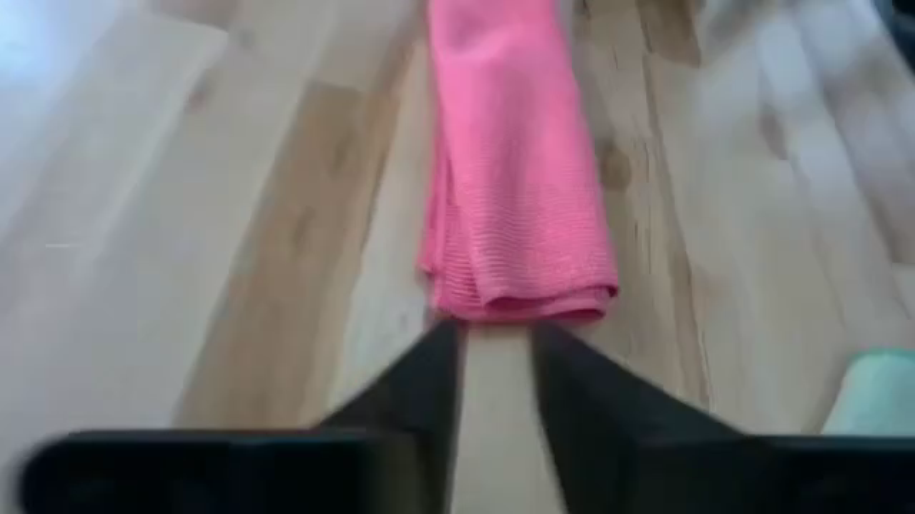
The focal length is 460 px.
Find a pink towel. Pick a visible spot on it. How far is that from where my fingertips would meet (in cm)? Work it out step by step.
Where the fingertips would meet: pixel (503, 342), depth ≈ 11.0 cm
Pink towel: pixel (516, 259), depth ≈ 17.0 cm
Forward = object depth − fingertip depth = 17.0 − 11.0 = 6.0 cm
Right of the fingertips ≈ 1.0 cm
Down from the fingertips ≈ -2.0 cm
Distance = √(forward² + right² + down²) = √(6.0² + 1.0² + (-2.0)²) = 6.4 cm
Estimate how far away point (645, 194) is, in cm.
22.6
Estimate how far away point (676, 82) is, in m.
0.276
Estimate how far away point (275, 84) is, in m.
0.209
